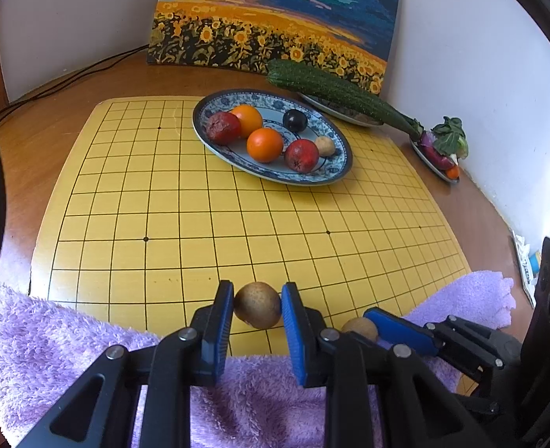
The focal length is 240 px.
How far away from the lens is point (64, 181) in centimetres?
14.4

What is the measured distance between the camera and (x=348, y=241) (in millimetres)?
200

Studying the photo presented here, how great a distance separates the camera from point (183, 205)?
6.68 inches

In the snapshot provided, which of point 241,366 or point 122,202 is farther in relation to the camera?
point 122,202

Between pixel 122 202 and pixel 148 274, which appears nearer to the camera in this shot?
pixel 148 274

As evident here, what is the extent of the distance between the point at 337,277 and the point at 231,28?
17.03 inches

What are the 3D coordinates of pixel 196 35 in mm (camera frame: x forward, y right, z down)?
(311, -130, -335)

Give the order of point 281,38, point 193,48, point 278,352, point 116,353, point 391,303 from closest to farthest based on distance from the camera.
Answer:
point 116,353 < point 278,352 < point 391,303 < point 193,48 < point 281,38

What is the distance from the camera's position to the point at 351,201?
234 mm

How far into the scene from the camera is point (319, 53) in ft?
1.255

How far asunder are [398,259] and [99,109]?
0.371m

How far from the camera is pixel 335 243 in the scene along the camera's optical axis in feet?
0.636

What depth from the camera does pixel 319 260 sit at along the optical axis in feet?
0.588

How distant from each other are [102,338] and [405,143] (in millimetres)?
515

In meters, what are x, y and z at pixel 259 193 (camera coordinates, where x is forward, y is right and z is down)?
(0.200, -0.013, -0.025)

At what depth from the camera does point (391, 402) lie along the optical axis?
0.052 m

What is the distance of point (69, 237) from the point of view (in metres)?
0.123

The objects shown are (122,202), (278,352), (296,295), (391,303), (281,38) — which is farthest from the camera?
(281,38)

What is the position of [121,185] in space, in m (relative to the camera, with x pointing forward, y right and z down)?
(0.161, -0.122, -0.031)

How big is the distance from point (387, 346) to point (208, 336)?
0.122 metres

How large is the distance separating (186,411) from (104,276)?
0.368 ft

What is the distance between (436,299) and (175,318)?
0.213 meters
